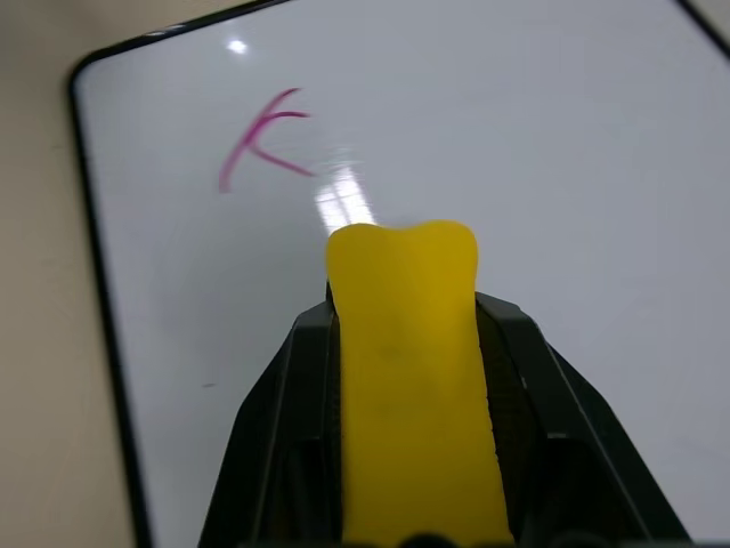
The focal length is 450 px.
[request] What distance separates the surface at (475, 449) from the camera (inches)?
[reply] Approx. 3.0 in.
[request] I want to know how far the surface at (337, 489) is from the camera. (in inches)
[reply] Approx. 2.6 in.
[request] Along the viewing direction, how far away is the surface at (440, 323) (inches)?
[reply] Approx. 3.4 in.
[request] Which is closer to where the photo was taken from, the surface at (164, 38) or the surface at (430, 322)?
[reply] The surface at (430, 322).
[request] Is the surface at (89, 54) more in the foreground than the surface at (353, 468)? Write 1 for yes and 0 for no.
[reply] 0
[request] Measure how far the surface at (430, 322) and the surface at (337, 489) are from each other. (in inches)
[reply] Approx. 1.4 in.
[request] How far from the surface at (475, 449) is the surface at (440, 323) (inches)?
[reply] Approx. 0.9 in.
